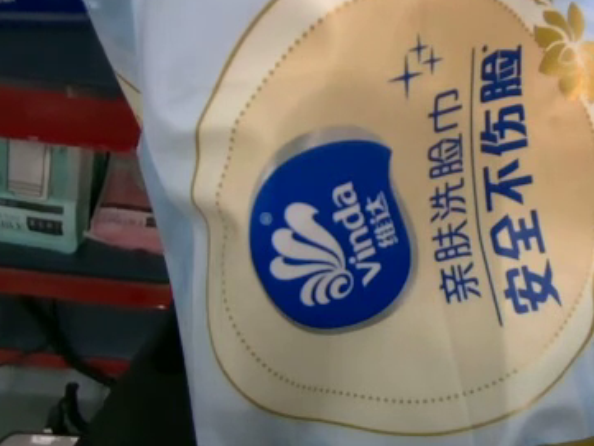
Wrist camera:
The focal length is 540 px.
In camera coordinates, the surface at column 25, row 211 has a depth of 74.2 cm.
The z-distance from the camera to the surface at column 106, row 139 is 37.9 cm.
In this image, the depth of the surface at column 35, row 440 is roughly 105.0 cm.
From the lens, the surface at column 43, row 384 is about 111.5 cm away.
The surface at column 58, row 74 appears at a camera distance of 36.4 cm.
